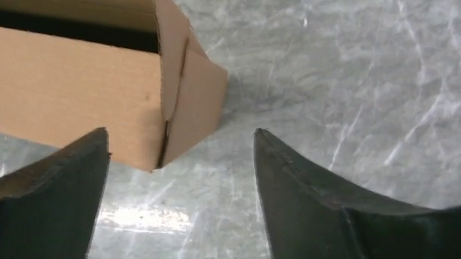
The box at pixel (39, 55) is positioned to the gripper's left.
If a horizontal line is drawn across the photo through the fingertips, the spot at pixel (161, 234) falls below it.
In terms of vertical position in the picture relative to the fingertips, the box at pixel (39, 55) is further up.
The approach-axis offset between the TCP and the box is 5.4 cm.
